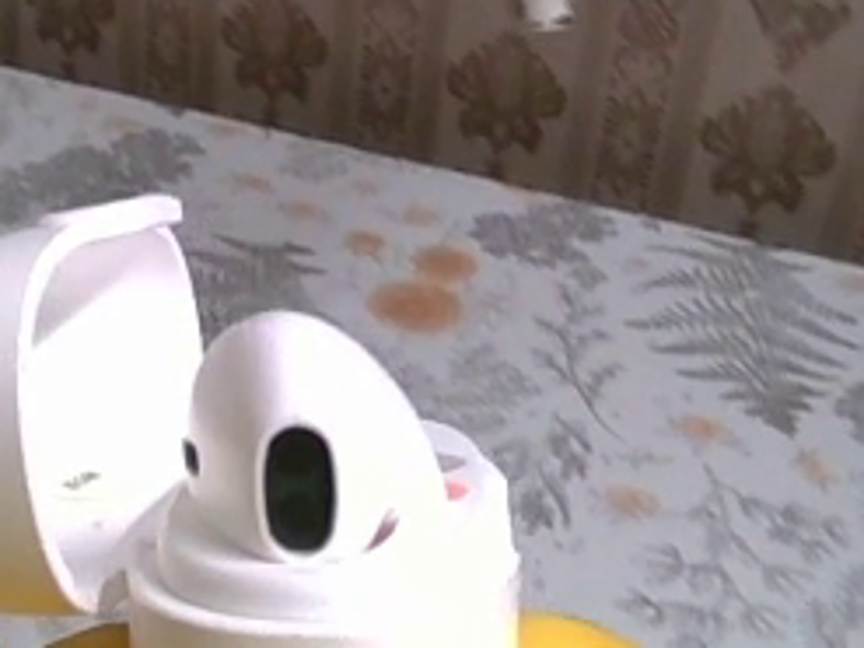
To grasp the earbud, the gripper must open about 1.2 cm.
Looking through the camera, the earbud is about 6.6 cm away.
